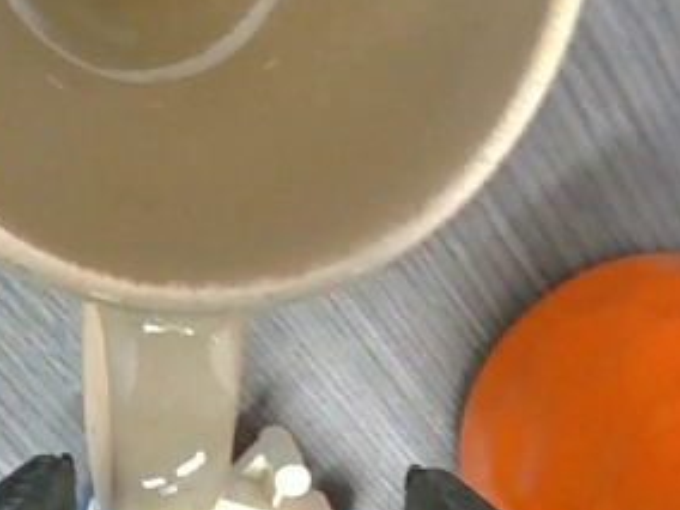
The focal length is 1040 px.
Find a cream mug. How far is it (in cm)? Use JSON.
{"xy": [180, 8], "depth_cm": 17.8}
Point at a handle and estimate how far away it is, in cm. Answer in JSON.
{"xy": [159, 355], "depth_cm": 12.9}
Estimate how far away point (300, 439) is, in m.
0.228
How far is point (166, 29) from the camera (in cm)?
17.9
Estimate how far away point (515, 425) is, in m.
0.204
